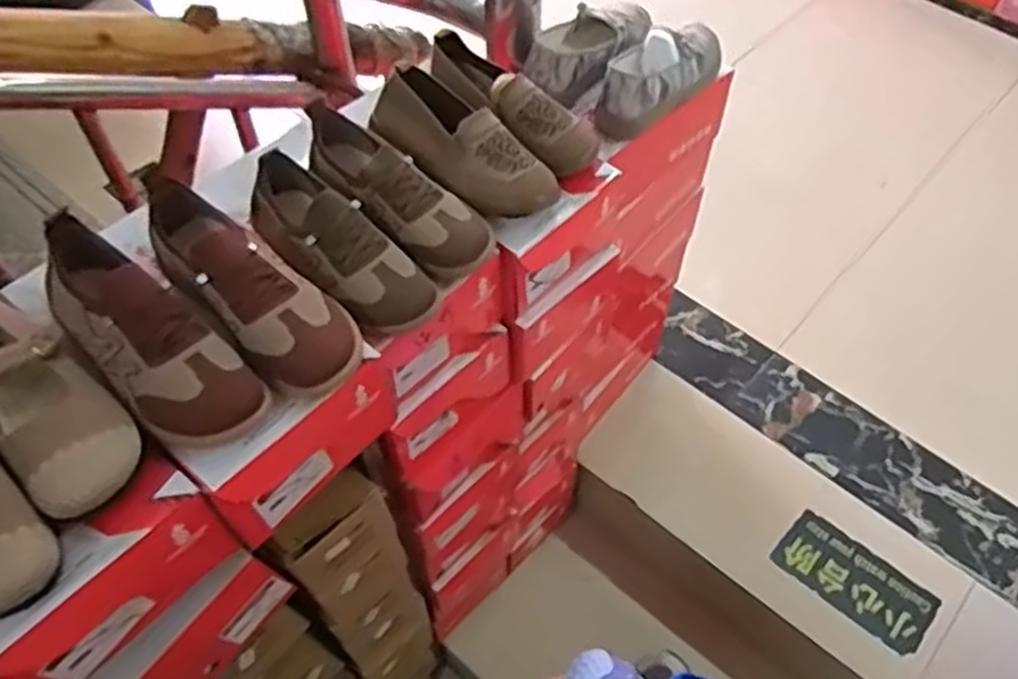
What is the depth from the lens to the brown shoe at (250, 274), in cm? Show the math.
Edge pixels: (147, 182), (344, 380)
Physical span across the view ≈ 24.4 cm
Span in pixels = sqrt((344 - 147)^2 + (380 - 182)^2) = 279 px
Focal length ≈ 780 px
Depth = focal length * physical span / span in pixels = 780 * 24.4 / 279 = 68.2 cm
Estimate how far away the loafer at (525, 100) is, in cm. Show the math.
Edge pixels: (434, 37), (597, 169)
Physical span across the view ≈ 23.8 cm
Span in pixels = sqrt((597 - 434)^2 + (169 - 37)^2) = 210 px
Depth = focal length * physical span / span in pixels = 780 * 23.8 / 210 = 88.4 cm
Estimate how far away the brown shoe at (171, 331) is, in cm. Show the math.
Edge pixels: (45, 222), (232, 439)
Physical span across the view ≈ 23.6 cm
Span in pixels = sqrt((232 - 45)^2 + (439 - 222)^2) = 286 px
Depth = focal length * physical span / span in pixels = 780 * 23.6 / 286 = 64.4 cm
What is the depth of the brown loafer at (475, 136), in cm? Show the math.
Edge pixels: (385, 82), (550, 206)
Physical span across the view ≈ 22.4 cm
Span in pixels = sqrt((550 - 385)^2 + (206 - 82)^2) = 206 px
Depth = focal length * physical span / span in pixels = 780 * 22.4 / 206 = 84.8 cm
